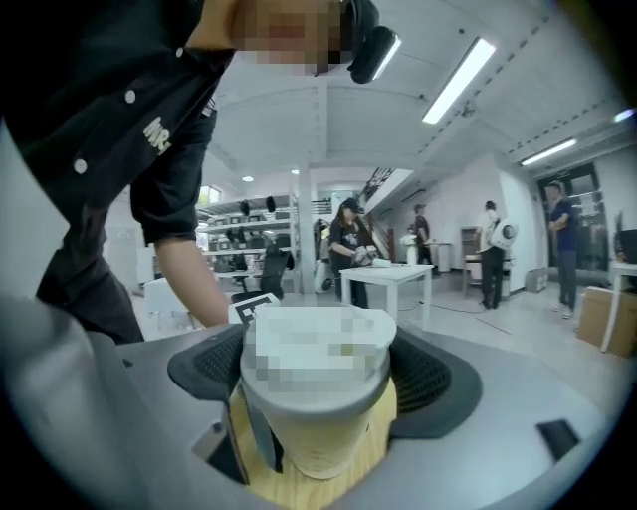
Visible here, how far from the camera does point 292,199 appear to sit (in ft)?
7.55

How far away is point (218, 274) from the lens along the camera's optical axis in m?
2.57

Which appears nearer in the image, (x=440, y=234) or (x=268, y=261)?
(x=268, y=261)

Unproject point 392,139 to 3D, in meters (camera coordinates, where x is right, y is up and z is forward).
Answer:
(1.413, 2.079, 2.210)

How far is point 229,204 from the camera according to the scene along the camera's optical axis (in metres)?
2.44

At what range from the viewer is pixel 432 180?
344.4 cm

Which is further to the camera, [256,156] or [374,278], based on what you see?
[256,156]

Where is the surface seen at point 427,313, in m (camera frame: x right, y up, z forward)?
(1.323, -0.709, 1.480)

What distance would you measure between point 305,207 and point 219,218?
66.15 inches

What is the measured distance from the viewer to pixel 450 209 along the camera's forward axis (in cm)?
304.8

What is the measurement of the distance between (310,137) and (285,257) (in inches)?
84.42

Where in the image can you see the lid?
(317, 354)

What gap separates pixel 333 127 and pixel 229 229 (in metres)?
2.47

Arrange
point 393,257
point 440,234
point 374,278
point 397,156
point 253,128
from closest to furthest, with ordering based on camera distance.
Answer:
point 374,278
point 253,128
point 397,156
point 440,234
point 393,257

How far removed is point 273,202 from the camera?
89.70 inches

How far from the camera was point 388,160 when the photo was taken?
8.679ft

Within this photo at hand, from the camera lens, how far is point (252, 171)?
291.9 centimetres

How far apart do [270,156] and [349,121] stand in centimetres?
174.6
